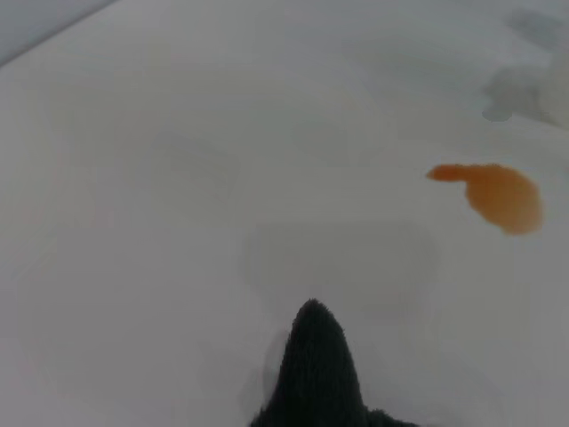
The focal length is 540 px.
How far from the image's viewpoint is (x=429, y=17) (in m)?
0.470

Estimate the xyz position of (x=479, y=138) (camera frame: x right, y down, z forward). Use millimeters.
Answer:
(134, -52, 365)

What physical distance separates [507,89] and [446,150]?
0.318 feet

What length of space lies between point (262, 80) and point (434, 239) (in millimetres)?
171

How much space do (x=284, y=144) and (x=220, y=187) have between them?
0.057m

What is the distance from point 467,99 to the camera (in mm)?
394

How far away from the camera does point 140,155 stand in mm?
324

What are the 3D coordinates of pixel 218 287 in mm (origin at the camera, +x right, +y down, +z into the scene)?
(-30, 36, 266)

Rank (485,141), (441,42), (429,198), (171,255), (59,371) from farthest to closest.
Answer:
(441,42), (485,141), (429,198), (171,255), (59,371)

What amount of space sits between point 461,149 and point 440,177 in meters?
0.034

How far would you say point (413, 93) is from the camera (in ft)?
1.291

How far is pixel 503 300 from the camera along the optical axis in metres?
0.277

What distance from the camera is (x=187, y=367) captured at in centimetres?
23.7

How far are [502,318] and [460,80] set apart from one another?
0.683 feet

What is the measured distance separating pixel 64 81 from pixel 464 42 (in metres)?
0.311

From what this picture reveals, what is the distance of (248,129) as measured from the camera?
0.350m

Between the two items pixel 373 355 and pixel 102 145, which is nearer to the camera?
pixel 373 355

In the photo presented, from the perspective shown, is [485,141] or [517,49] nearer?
[485,141]

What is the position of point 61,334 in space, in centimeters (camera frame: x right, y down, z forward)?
(-9.6, 5.3, 24.2)

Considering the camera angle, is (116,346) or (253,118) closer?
(116,346)

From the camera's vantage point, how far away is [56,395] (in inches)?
8.80

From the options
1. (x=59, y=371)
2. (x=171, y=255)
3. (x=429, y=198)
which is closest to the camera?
(x=59, y=371)

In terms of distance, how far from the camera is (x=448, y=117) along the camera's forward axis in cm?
37.7
